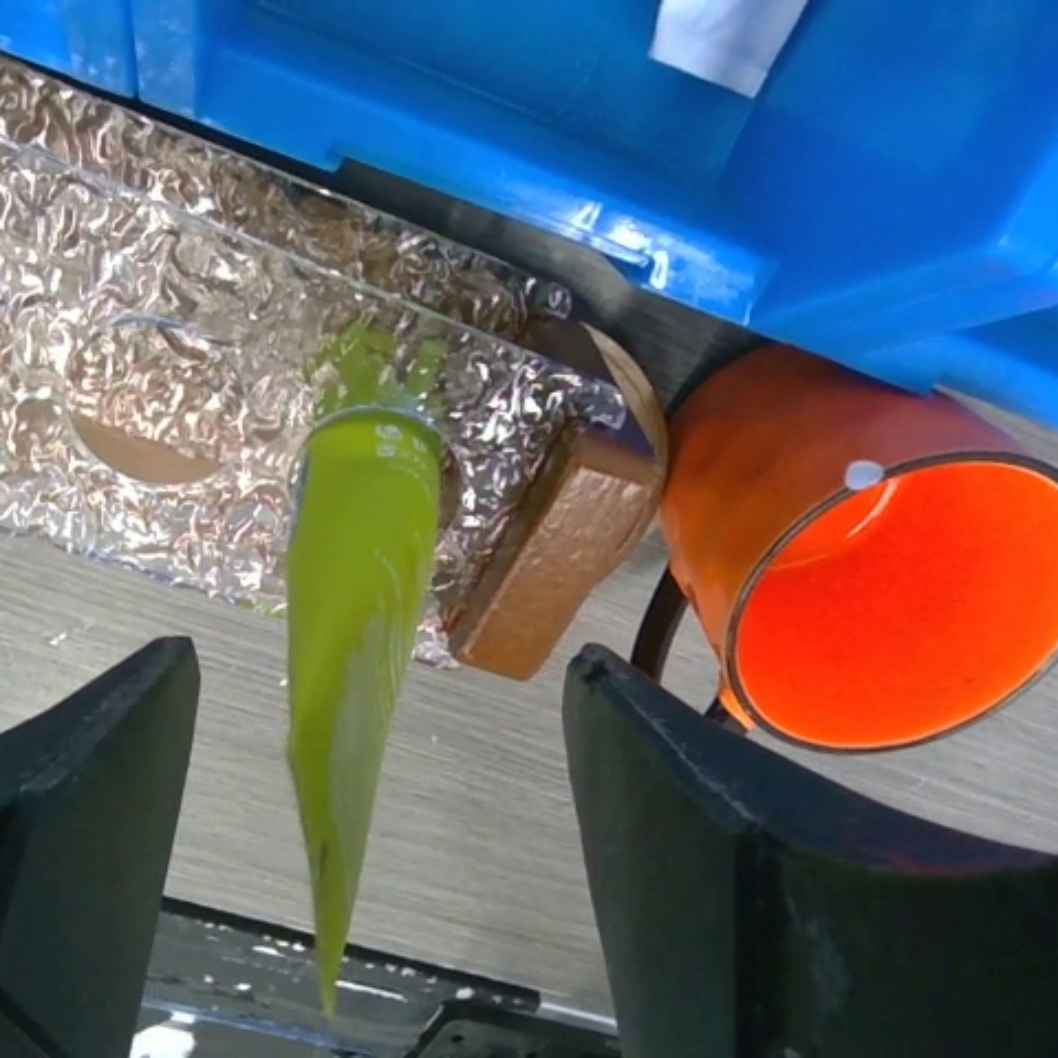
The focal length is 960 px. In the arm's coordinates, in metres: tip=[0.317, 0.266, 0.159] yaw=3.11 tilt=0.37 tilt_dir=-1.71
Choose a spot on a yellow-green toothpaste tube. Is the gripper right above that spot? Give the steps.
Yellow-green toothpaste tube: pixel (360, 598)
Where the gripper would land: (372, 656)
Offset right in the image ~ -0.001 m
Offset up in the image ~ 0.012 m
Image right, in the arm's axes = (cos(yaw), sin(yaw)) = (cos(3.11), sin(3.11)) = (-1.000, 0.032)
Image up, in the arm's axes = (-sin(yaw), cos(yaw)) = (-0.032, -1.000)
Move = offset right * image right + offset up * image up = -0.001 * (-1.000, 0.032) + 0.012 * (-0.032, -1.000) = (0.001, -0.012) m
Target = tip + move = (0.317, 0.266) + (0.001, -0.012) = (0.318, 0.254) m
Length of the move = sqrt(0.001**2 + (-0.012)**2) = 0.012 m
Lined up (within 0.02 m)? 0.012 < 0.02, so yes
